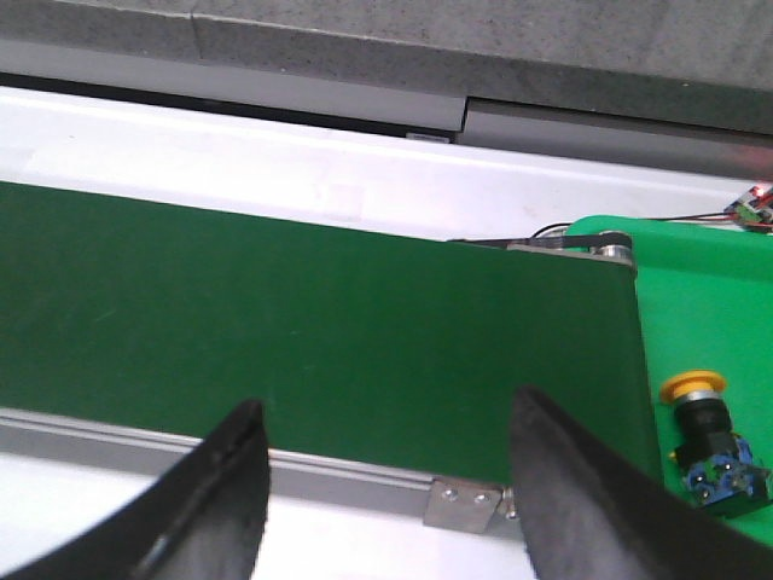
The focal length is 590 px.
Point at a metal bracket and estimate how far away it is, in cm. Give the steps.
Pixel: (463, 506)
Edge pixels: (429, 500), (496, 511)
Size in the image = √((496 − 429)² + (511 − 500)²) = 68 px
Actual size ≈ 3.4 cm
Depth = focal length × actual size ÷ size in the image = 590 × 3.4 ÷ 68 = 29.5 cm
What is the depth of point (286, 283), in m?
0.34
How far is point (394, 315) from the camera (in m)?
0.33
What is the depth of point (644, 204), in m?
0.49
